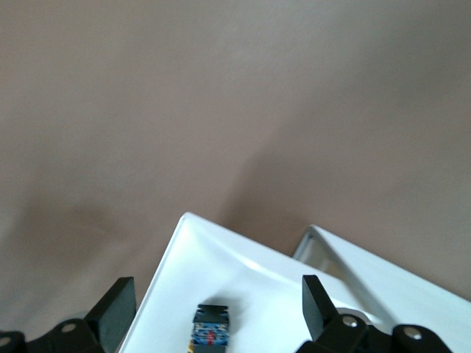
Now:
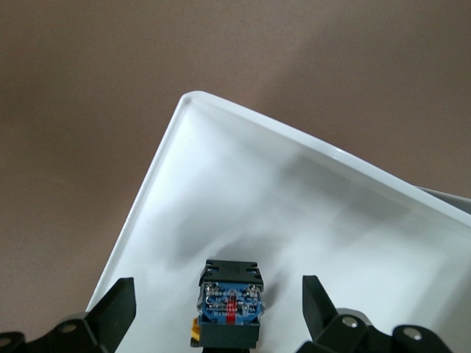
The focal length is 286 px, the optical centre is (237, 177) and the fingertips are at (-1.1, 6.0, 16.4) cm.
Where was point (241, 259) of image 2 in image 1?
[219, 304]
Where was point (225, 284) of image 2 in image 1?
[206, 323]
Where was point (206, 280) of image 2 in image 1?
[196, 321]
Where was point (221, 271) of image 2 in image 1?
[205, 314]
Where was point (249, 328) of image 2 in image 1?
[220, 348]
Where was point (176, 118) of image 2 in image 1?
[179, 228]
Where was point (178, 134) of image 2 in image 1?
[180, 237]
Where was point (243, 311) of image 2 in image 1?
[217, 338]
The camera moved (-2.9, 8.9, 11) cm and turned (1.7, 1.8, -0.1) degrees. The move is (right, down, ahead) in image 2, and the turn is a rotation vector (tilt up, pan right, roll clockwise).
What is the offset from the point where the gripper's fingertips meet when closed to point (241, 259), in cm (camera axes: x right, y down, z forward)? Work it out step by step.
Same point in image 1: (219, 304)
Lens distortion: small
Corrected for the turn = (219, 304) rotated by (-1.7, -1.8, 0.1) degrees = (209, 315)
Disparity in y = 315 - 259 = 56 px
Pixels from centre = 315 - 177 = 138 px
Depth = (focal length × move down - pixels from centre × move ahead) / disparity = (286 × 8.9 - 138 × 11) / 56 = (2545.4 - 1518) / 56 = 1027.4 / 56 = 18.3 cm
Right of the camera = (x - centre x) × depth / focal length = (241 - 237) × 18.3 / 286 = 0.3 cm
Down from the camera = (y - centre y) × depth / focal length = (259 - 177) × 18.3 / 286 = 5.2 cm
From the fingertips = (right, down, depth) - fingertips = (0.3, 5.2, 18.3) - (-1.1, 6.0, 16.4) = (1.4, -0.8, 1.9) cm
Would closing now pinch that exact spot? no
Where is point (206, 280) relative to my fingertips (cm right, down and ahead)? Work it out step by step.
Same point in image 1: (196, 321)
Lens distortion: small
Corrected for the turn = (196, 321) rotated by (-1.7, -1.8, 0.1) degrees = (186, 332)
Disparity in y = 332 - 280 = 52 px
Pixels from centre = 332 - 177 = 155 px
Depth = (focal length × move down - pixels from centre × move ahead) / disparity = (286 × 8.9 - 155 × 11) / 52 = (2545.4 - 1705) / 52 = 840.4 / 52 = 16.2 cm
Right of the camera = (x - centre x) × depth / focal length = (206 - 237) × 16.2 / 286 = -1.8 cm
Down from the camera = (y - centre y) × depth / focal length = (280 - 177) × 16.2 / 286 = 5.8 cm
From the fingertips = (right, down, depth) - fingertips = (-1.8, 5.8, 16.2) - (-1.1, 6.0, 16.4) = (-0.7, -0.2, -0.2) cm
Would closing now pinch that exact spot? yes
